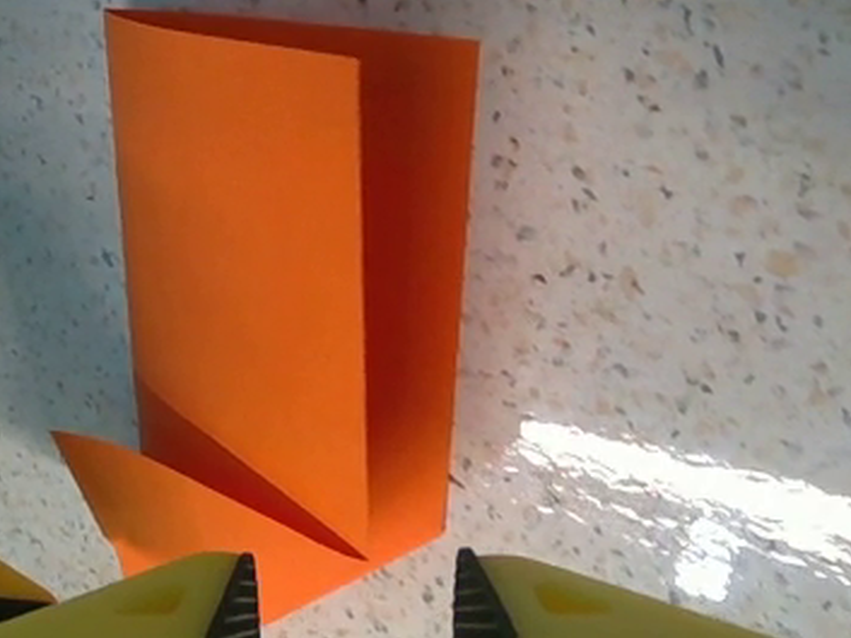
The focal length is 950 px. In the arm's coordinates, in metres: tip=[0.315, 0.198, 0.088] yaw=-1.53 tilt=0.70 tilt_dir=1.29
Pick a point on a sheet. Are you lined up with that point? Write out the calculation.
Sheet: at (280, 297)
Going straight down, the gripper lands at: (664, 357)
Gap right in the picture ≈ -0.063 m
Gap up in the picture ≈ 0.005 m
Picture right, in the arm's axes = (cos(yaw), sin(yaw)) = (cos(-1.53), sin(-1.53)) = (0.041, -0.999)
Picture up, in the arm's axes = (-sin(yaw), cos(yaw)) = (0.999, 0.041)
Move = gap right × picture right + gap up × picture up = -0.063 × (0.041, -0.999) + 0.005 × (0.999, 0.041) = (0.002, 0.063) m
New position = tip + move = (0.315, 0.198) + (0.002, 0.063) = (0.317, 0.261) m
Length of the move = √(0.002² + 0.063²) = 0.063 m
Lined up (within 0.02 m)? 0.063 ≥ 0.02, so no
